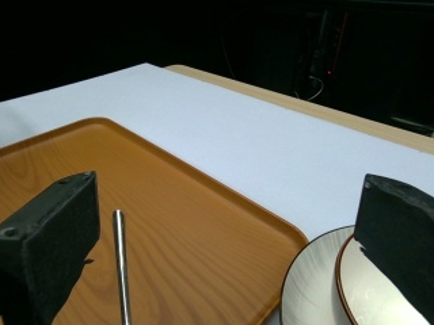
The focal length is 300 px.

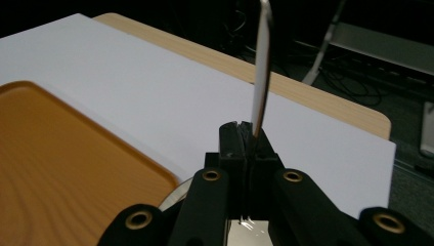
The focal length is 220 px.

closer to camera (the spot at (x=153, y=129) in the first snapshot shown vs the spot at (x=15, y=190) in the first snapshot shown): The spot at (x=15, y=190) in the first snapshot shown.
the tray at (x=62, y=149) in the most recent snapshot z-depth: 30.1 centimetres.
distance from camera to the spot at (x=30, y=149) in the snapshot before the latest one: 38.3 centimetres.
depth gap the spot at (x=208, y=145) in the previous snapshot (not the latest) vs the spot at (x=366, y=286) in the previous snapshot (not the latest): 22.7 centimetres.
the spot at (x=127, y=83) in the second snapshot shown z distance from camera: 40.6 centimetres.
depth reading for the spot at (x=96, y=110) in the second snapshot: 35.7 centimetres.
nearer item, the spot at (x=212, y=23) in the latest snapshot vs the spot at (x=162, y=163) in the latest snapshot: The spot at (x=162, y=163) in the latest snapshot.
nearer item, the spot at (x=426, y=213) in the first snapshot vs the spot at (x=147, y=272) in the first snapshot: The spot at (x=426, y=213) in the first snapshot.
